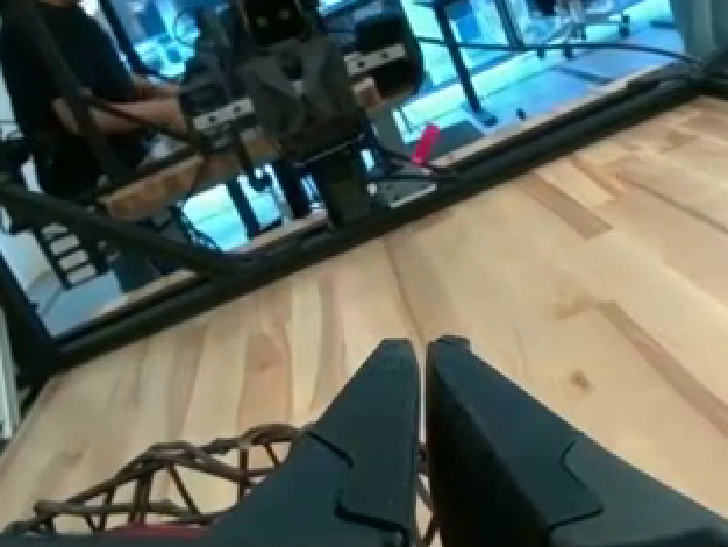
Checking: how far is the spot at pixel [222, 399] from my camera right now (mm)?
Around 585 mm
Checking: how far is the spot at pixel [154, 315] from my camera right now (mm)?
Around 802 mm
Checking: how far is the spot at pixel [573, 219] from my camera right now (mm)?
Around 615 mm
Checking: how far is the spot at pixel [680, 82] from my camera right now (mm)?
Around 764 mm
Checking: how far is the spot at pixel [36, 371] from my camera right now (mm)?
Around 788 mm
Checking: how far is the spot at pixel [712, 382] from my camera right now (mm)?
Around 376 mm
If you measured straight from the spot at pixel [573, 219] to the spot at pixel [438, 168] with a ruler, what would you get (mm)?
Around 218 mm
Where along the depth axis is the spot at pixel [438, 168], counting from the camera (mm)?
Around 801 mm
